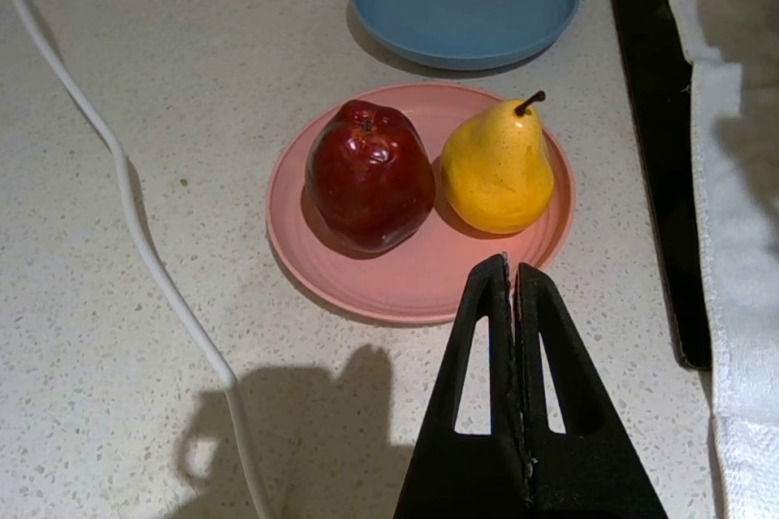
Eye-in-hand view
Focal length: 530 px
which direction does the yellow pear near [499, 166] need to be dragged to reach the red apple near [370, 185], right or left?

left

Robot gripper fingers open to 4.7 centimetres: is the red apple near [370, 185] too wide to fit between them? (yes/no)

Yes

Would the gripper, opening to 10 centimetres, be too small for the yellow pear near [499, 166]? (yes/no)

No

